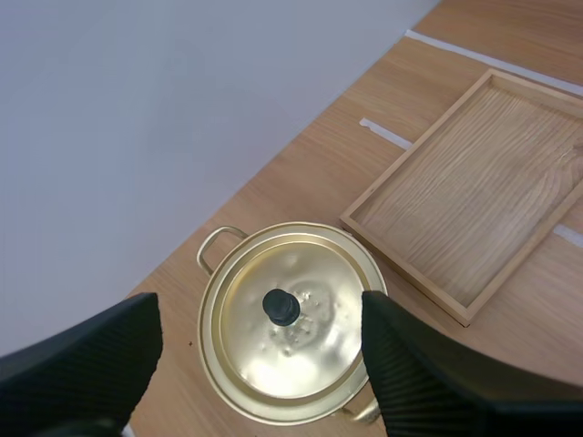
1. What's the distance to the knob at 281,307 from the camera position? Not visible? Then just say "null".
27.4 cm
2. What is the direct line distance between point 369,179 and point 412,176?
5.0 cm
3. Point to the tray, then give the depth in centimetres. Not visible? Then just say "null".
474,191, 36.8 cm
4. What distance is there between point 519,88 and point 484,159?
9.8 cm
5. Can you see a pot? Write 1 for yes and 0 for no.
1
